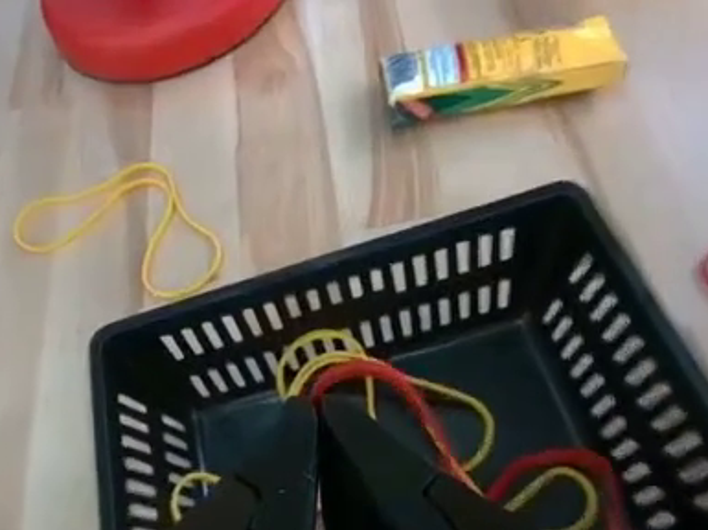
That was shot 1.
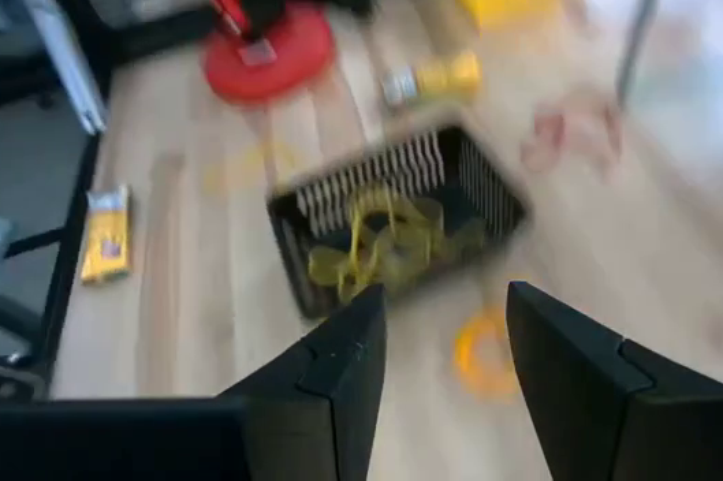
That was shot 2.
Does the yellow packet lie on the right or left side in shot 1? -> right
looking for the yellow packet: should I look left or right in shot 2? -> left
